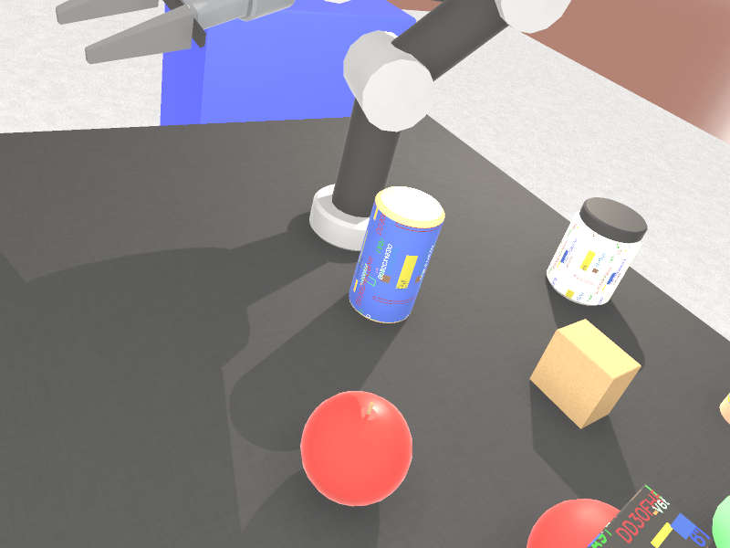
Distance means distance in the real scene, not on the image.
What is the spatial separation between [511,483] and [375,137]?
0.355 meters

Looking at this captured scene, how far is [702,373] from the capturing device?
678 millimetres

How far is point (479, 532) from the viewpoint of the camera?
18.10 inches

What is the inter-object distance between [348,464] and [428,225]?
23.1 centimetres

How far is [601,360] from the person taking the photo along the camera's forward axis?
21.51 inches

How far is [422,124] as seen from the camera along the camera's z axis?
3.458 feet

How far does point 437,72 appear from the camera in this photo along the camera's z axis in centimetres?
62.0

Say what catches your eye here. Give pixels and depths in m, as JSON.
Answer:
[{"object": "box", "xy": [584, 373], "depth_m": 0.552}, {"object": "can", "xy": [395, 253], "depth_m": 0.568}, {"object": "jar", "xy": [596, 251], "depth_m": 0.685}]

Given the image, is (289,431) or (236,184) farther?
(236,184)

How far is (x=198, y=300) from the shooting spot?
586 mm

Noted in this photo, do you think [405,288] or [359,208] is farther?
[359,208]

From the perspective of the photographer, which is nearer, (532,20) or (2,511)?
(2,511)

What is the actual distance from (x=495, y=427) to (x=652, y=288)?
375 mm

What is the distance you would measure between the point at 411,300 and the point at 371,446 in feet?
0.730

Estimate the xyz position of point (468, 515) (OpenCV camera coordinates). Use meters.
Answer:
(0.077, 0.179, 0.469)

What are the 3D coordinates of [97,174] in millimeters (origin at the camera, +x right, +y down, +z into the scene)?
(-303, -112, 713)

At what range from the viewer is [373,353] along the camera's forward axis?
58.4 centimetres

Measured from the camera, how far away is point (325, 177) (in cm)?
83.1
